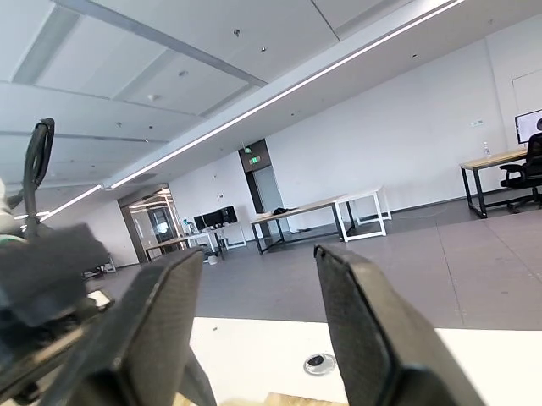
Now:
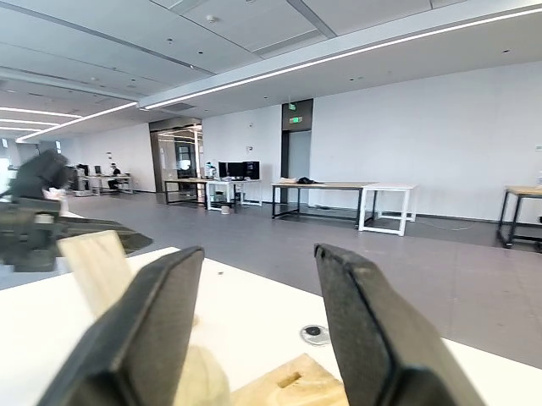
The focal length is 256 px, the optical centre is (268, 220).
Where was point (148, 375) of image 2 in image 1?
on the gripper
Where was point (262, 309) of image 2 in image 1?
[263, 353]
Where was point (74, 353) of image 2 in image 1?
on the gripper
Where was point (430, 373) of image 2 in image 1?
on the gripper
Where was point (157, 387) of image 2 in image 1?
on the gripper
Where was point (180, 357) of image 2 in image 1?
on the gripper
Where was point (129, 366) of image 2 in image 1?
on the gripper
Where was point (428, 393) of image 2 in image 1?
on the gripper
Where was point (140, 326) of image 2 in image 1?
on the gripper
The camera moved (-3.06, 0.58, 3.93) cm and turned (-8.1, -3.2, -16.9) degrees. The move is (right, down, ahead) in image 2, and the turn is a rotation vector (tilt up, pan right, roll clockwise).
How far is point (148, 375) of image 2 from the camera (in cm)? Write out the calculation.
Match in image 1: it moves with the camera, so can't triangulate
Estimated depth ≈ 6.0 cm
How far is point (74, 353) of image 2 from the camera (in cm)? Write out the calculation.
Match in image 1: it moves with the camera, so can't triangulate
Estimated depth ≈ 5.5 cm
